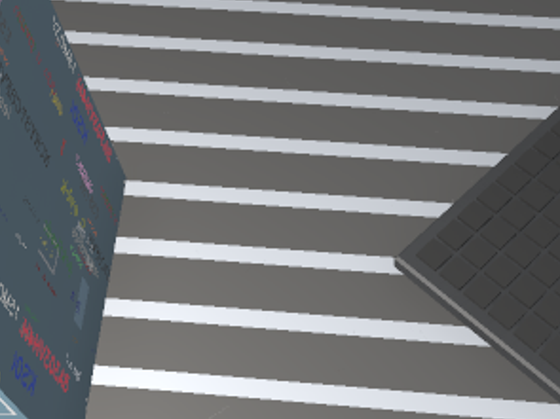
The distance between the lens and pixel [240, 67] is sixty-seven centimetres.
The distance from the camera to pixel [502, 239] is fifty-five centimetres.
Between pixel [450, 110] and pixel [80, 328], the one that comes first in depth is pixel [80, 328].
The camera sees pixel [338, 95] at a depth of sixty-five centimetres.
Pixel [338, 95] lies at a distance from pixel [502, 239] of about seventeen centimetres.
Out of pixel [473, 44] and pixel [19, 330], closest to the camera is pixel [19, 330].
